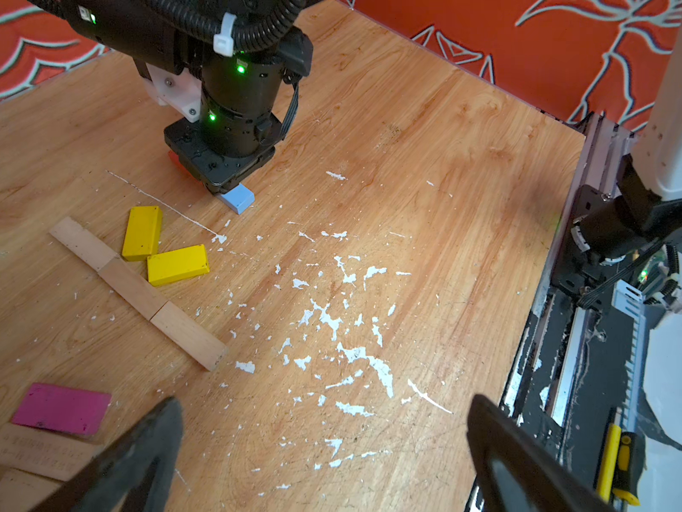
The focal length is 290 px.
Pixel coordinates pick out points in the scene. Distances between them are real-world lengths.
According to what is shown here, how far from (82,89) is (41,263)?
266 millimetres

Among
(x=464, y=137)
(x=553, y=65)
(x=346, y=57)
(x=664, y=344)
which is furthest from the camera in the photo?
(x=553, y=65)

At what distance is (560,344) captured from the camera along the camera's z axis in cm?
35.3

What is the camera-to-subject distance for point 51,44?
0.390m

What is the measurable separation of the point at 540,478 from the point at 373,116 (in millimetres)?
477

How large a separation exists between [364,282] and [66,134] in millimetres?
431

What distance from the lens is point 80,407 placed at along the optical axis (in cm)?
23.1

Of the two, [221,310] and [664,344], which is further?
[664,344]

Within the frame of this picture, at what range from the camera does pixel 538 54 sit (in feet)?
1.878

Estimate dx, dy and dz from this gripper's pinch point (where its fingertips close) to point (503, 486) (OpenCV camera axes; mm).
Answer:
(50, 12, -12)

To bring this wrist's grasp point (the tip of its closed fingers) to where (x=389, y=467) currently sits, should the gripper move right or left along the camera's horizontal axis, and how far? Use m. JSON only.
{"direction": "right", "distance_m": 0.048}

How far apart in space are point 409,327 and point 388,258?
81 millimetres

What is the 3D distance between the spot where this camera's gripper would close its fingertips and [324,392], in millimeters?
203

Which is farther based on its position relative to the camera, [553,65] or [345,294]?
[553,65]

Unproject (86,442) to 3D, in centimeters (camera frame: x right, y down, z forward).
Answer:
(-21.5, 14.7, 23.3)

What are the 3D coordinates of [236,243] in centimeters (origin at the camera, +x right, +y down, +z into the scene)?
(-12.4, -1.5, 33.2)

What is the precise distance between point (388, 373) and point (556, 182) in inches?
15.94

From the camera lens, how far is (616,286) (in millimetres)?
399

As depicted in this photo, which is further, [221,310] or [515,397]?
[515,397]

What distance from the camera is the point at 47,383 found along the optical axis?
234 mm

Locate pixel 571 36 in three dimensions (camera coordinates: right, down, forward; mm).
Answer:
(413, -370, 528)

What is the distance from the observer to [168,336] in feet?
0.876

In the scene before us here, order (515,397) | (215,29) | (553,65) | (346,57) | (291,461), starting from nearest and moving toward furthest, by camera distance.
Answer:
1. (215,29)
2. (291,461)
3. (515,397)
4. (346,57)
5. (553,65)

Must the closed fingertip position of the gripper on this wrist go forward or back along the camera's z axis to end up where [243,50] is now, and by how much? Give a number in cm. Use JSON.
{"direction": "forward", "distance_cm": 8.1}

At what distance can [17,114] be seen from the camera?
35.4 centimetres

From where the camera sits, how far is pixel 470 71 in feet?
2.132

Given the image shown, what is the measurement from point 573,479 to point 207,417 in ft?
0.891
